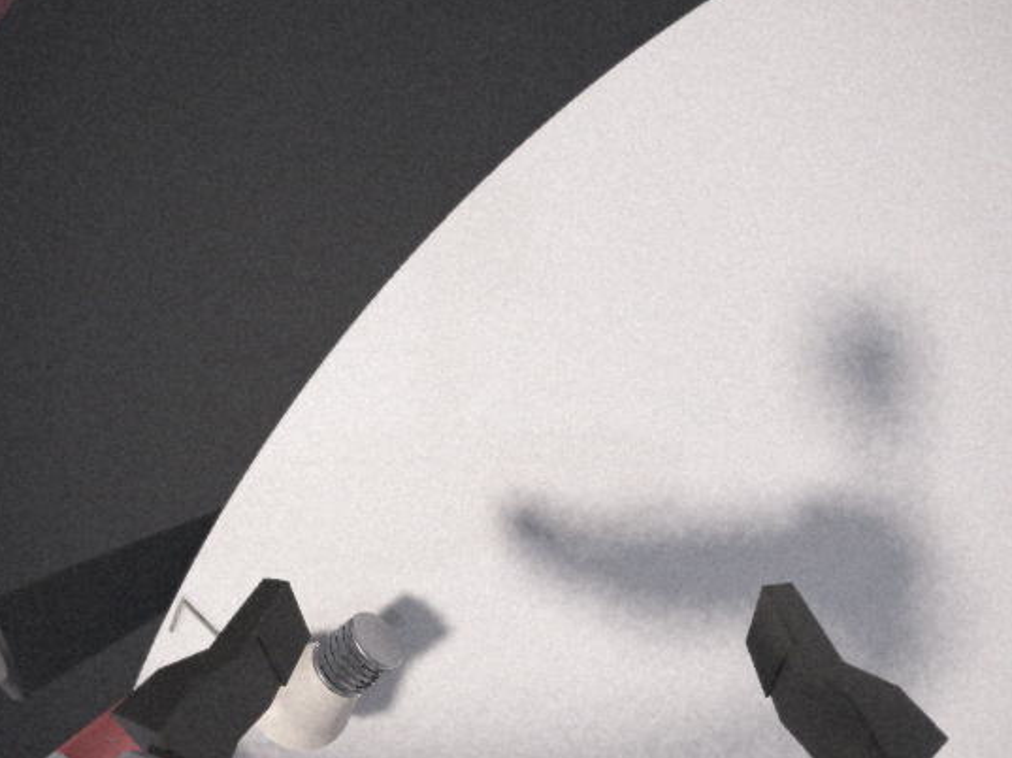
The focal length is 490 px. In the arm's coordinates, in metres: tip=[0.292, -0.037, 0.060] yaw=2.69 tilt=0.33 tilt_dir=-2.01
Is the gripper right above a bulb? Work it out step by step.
Bulb: pixel (330, 683)
Going straight down, the gripper lands at: (538, 524)
Offset right in the picture ≈ -0.078 m
Offset up in the picture ≈ -0.055 m
Picture right, in the arm's axes = (cos(yaw), sin(yaw)) = (cos(2.69), sin(2.69)) = (-0.900, 0.436)
Picture up, in the arm's axes = (-sin(yaw), cos(yaw)) = (-0.436, -0.900)
Move = offset right · picture right + offset up · picture up = -0.078 · (-0.900, 0.436) + (-0.055) · (-0.436, -0.900) = (0.094, 0.015) m
New position = tip + move = (0.292, -0.037) + (0.094, 0.015) = (0.386, -0.022) m
Distance to move = √(0.094² + 0.015²) = 0.095 m
Lined up (within 0.02 m)? 0.095 ≥ 0.02, so no
